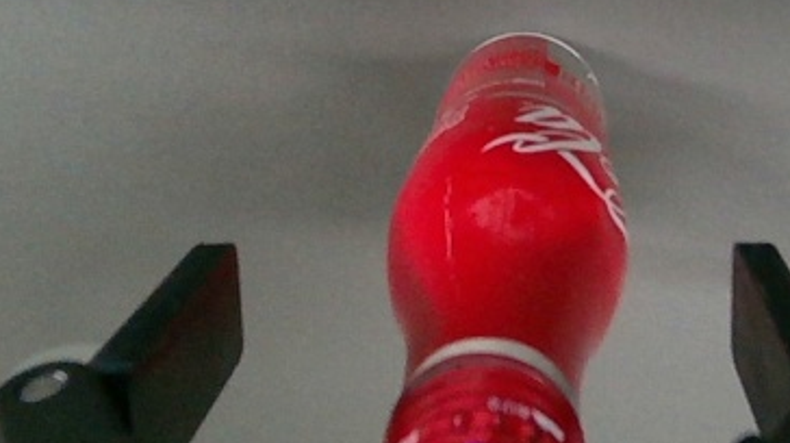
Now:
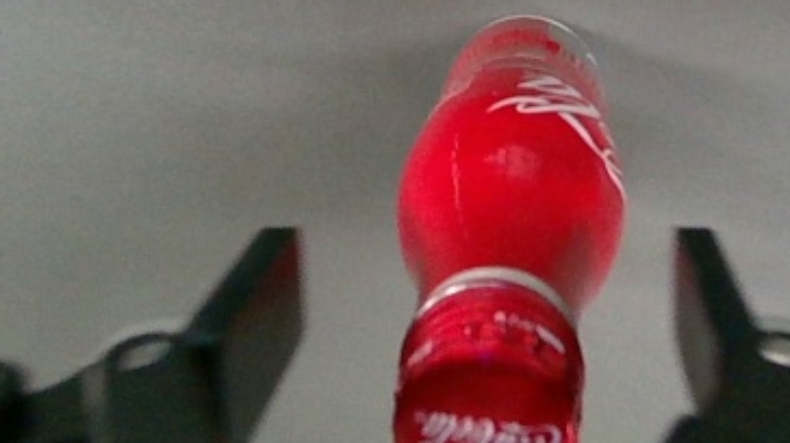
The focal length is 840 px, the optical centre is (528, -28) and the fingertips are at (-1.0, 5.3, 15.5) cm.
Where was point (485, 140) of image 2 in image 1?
[479, 184]
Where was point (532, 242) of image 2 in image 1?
[529, 305]
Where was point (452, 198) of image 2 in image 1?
[444, 251]
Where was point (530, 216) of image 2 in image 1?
[526, 274]
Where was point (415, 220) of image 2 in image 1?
[405, 271]
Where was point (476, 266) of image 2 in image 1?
[468, 337]
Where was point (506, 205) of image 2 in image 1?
[501, 261]
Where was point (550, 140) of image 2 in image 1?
[548, 183]
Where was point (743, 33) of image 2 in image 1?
[750, 50]
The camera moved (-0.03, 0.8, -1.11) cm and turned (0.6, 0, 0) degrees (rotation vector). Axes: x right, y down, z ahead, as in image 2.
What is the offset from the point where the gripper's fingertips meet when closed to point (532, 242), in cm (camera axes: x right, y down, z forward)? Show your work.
In image 1: (529, 305)
Lens distortion: small
With the camera's turn undone = (529, 305) rotated by (-0.6, 0, 0) degrees = (529, 315)
Shift in y = 315 - 242 = 73 px
Pixels from centre = 315 - (-28) = 343 px
Depth = (focal length * move down - pixels from centre * move ahead) / shift = (840 * 0.8 - 343 * (-1.11)) / 73 = (672 - (-380.73)) / 73 = 1052.73 / 73 = 14.4 cm
Right of the camera = (x - centre x) * depth / focal length = (532 - 528) * 14.4 / 840 = 0.1 cm
Down from the camera = (y - centre y) * depth / focal length = (242 - (-28)) * 14.4 / 840 = 4.6 cm
Offset = (right, down, depth) - fingertips = (0.1, 4.6, 14.4) - (-1.0, 5.3, 15.5) = (1.1, -0.7, -1.1) cm
Between the fingers? yes
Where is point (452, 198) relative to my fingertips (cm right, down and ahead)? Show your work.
In image 1: (444, 251)
Lens distortion: small
With the camera's turn undone = (444, 251) rotated by (-0.6, 0, 0) degrees = (444, 261)
Shift in y = 261 - 198 = 63 px
Pixels from centre = 261 - (-28) = 289 px
Depth = (focal length * move down - pixels from centre * move ahead) / shift = (840 * 0.8 - 289 * (-1.11)) / 63 = (672 - (-320.79)) / 63 = 992.79 / 63 = 15.8 cm
Right of the camera = (x - centre x) * depth / focal length = (452 - 528) * 15.8 / 840 = -1.4 cm
Down from the camera = (y - centre y) * depth / focal length = (198 - (-28)) * 15.8 / 840 = 4.3 cm
Offset = (right, down, depth) - fingertips = (-1.4, 4.3, 15.8) - (-1.0, 5.3, 15.5) = (-0.4, -1.0, 0.3) cm
Between the fingers? maybe
